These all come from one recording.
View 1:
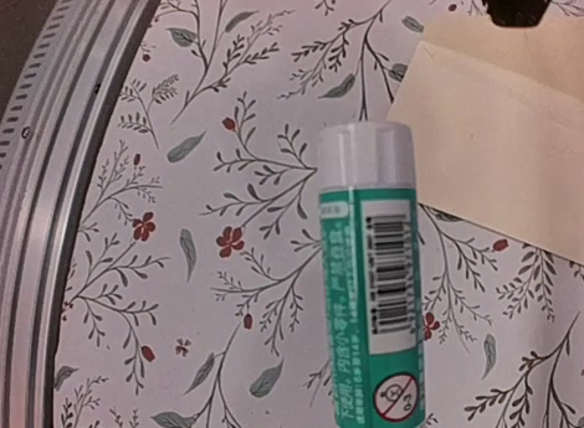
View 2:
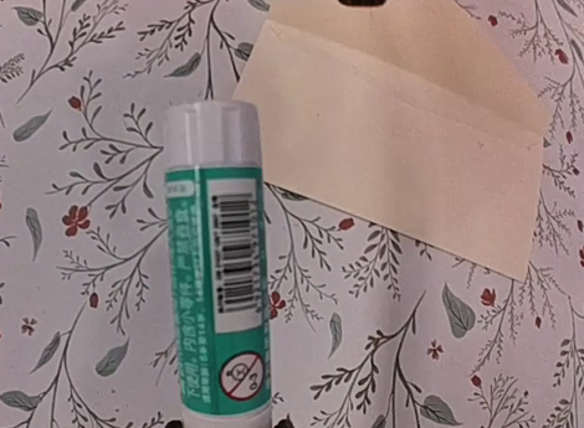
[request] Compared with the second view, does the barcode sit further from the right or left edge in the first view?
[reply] Left.
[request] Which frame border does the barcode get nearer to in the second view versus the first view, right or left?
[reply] Left.
